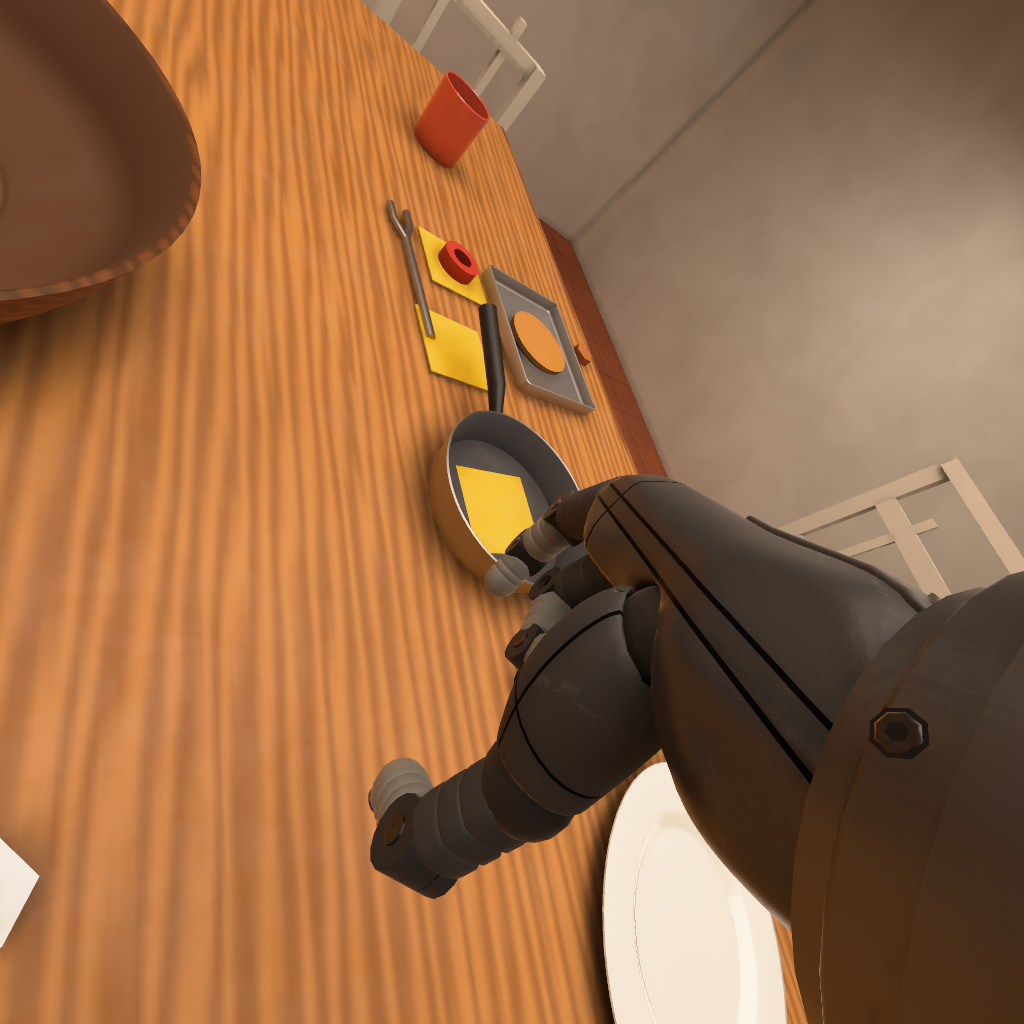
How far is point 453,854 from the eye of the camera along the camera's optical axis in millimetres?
91

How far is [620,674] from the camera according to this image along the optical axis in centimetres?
7.3

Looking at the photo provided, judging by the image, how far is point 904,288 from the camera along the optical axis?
2.562 m

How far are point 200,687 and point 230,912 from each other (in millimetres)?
113

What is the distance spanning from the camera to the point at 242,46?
1.903ft

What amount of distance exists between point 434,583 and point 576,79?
3.833 meters

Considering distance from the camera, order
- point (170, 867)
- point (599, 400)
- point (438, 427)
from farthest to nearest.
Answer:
1. point (599, 400)
2. point (438, 427)
3. point (170, 867)

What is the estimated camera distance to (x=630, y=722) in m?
0.073

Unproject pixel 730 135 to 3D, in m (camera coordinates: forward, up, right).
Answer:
(3.282, 2.498, 1.450)

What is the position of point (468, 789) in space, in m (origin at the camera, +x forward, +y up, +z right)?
(0.092, -0.051, -0.008)

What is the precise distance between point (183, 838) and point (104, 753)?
2.29 inches

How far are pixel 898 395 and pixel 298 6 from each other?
2.937 m

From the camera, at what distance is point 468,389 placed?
0.595 meters

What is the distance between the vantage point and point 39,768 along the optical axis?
0.228 metres

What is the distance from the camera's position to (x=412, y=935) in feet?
0.994

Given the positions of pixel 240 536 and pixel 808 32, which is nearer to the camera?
pixel 240 536

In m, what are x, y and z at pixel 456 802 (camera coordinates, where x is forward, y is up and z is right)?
(0.092, -0.054, -0.010)

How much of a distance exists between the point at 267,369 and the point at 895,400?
3.089 meters

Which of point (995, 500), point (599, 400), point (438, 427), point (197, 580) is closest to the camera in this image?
point (197, 580)

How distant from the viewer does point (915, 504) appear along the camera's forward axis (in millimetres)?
2461

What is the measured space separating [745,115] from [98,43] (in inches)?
160.71

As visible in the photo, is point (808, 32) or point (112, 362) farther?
point (808, 32)

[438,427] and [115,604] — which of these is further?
[438,427]
